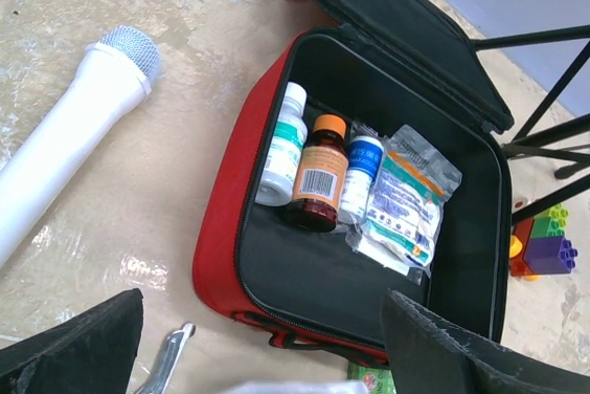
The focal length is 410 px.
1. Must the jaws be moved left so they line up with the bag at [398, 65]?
No.
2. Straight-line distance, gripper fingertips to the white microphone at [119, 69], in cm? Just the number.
20.4
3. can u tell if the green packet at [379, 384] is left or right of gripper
right
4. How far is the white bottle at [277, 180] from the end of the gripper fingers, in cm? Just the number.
16.9
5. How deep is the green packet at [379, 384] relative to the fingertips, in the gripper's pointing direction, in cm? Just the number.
5.8
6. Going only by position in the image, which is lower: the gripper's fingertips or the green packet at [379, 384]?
The green packet at [379, 384].
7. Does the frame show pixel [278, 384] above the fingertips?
No.
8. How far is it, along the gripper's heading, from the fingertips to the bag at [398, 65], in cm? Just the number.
24.4
